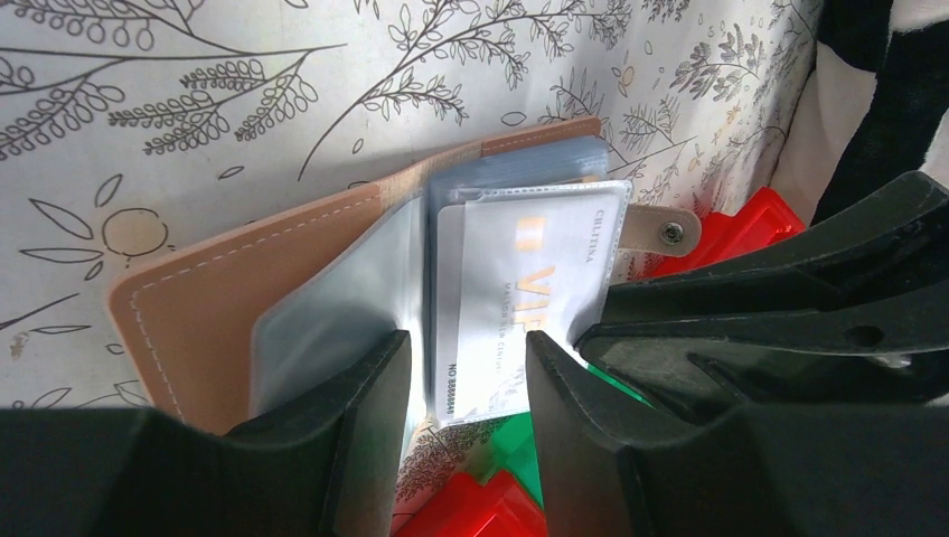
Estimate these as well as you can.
the depth move for the white credit card at (538,241) to reach the card holder at (189,301), relative to the camera, is closer
Direction to move the gripper sideways, toward the card holder at (189,301): left.
For the card holder at (189,301) to get to the white credit card at (538,241), it must be dragged across the image to the right.
